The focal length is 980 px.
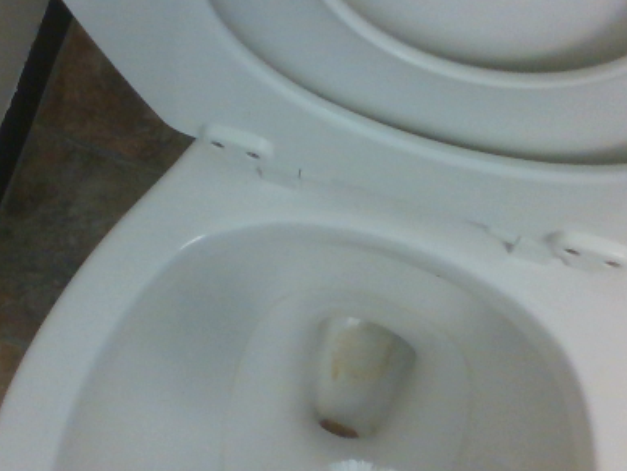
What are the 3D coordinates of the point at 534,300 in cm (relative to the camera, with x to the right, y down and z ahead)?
(11.8, 3.5, 53.9)

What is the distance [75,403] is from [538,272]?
0.256m

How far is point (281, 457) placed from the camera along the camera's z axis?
673 millimetres

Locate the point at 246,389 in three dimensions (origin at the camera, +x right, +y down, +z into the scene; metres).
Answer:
(-0.046, 0.105, 0.672)

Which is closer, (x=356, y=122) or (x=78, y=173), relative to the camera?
(x=356, y=122)

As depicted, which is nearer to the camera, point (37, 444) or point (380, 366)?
point (37, 444)

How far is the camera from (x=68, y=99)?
2.629 feet

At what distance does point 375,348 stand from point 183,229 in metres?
0.251

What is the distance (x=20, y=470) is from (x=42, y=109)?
39.0cm

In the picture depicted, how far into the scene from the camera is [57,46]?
0.817 metres

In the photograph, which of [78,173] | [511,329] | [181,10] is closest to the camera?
[181,10]

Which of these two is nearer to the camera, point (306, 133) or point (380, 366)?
point (306, 133)

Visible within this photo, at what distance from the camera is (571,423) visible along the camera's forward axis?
0.532m

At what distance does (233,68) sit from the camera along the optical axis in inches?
18.03

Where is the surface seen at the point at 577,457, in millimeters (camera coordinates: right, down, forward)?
(136, 115, 523)

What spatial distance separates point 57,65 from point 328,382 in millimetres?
348

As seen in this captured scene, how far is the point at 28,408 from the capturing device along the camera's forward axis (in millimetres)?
495

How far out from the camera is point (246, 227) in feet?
1.760

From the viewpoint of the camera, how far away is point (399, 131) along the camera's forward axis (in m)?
0.475

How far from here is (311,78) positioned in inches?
17.96

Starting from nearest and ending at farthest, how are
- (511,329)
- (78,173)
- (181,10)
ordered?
(181,10) < (511,329) < (78,173)

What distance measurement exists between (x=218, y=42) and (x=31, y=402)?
20.7cm

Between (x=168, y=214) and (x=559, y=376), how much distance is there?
0.750ft
